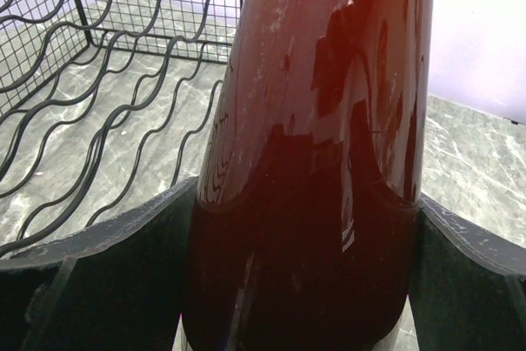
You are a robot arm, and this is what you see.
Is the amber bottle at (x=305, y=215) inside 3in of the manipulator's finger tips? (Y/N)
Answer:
Y.
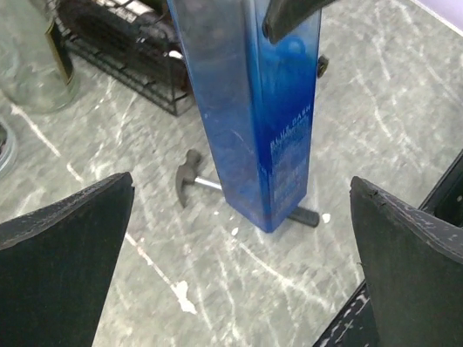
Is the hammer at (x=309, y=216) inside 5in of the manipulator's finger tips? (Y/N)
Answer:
N.
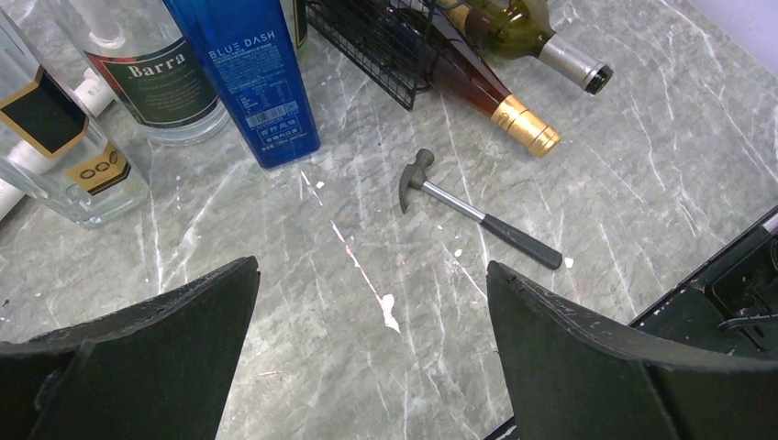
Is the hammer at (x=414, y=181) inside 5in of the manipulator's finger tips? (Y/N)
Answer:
N.
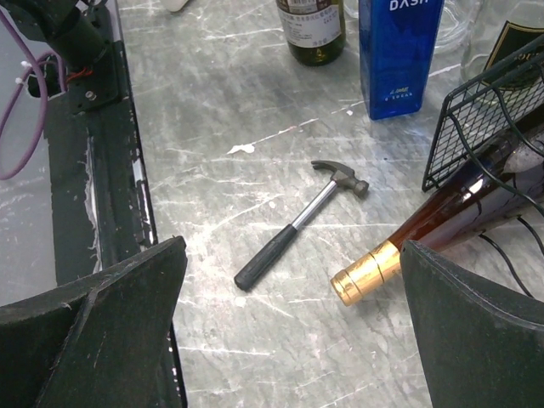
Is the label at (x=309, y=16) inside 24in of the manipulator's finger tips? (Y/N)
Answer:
Y.
